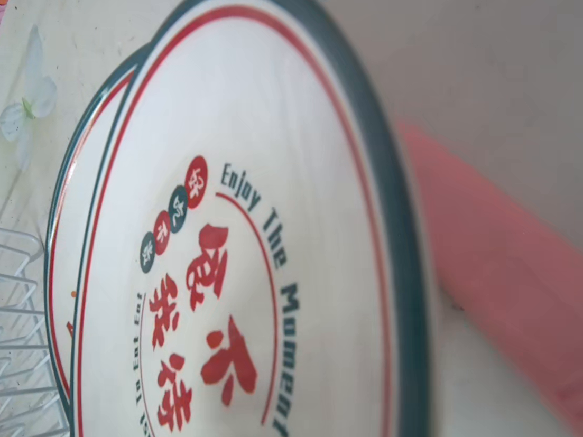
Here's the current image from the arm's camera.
closer: the point at 217,11 or the point at 2,34:
The point at 217,11.
distance from camera to the point at 10,7:
12.5 inches.
farther from lens, the point at 105,137 or the point at 556,215:
The point at 105,137.
camera proximity the point at 116,336 vs the point at 290,354:
The point at 290,354.
Euclidean the point at 116,336–the point at 10,7:
13.5 inches.
